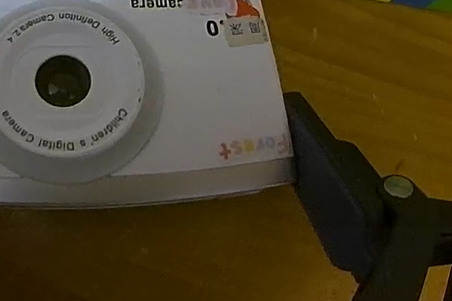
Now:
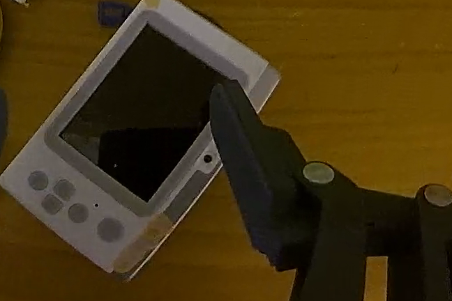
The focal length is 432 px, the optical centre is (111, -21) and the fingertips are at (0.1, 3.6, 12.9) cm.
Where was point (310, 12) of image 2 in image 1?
[311, 62]
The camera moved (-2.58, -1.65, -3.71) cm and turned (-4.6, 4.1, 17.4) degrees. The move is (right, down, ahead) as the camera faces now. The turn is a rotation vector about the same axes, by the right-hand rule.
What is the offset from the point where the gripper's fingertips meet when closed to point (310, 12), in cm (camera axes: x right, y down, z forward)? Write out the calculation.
Match in image 1: (311, 62)
Lens distortion: noticeable, but triangulation still works here
Without the rotation = (311, 62) rotated by (4.6, -4.1, -17.4) degrees = (284, -31)
Disparity in y = -31 - 12 = -43 px
Pixels from centre = -31 - (-21) = -10 px
Depth = (focal length · move down - pixels from centre · move ahead) / disparity = (432 · (-1.65) - (-10) · (-3.71)) / (-43) = (-712.8 - 37.1) / (-43) = -749.9 / (-43) = 17.4 cm
Right of the camera ≈ 8.7 cm
Down from the camera ≈ 1.5 cm
From the fingertips = (right, down, depth) - fingertips = (8.7, 1.5, 17.4) - (0.1, 3.6, 12.9) = (8.6, -2.1, 4.5) cm
Between the fingers? no
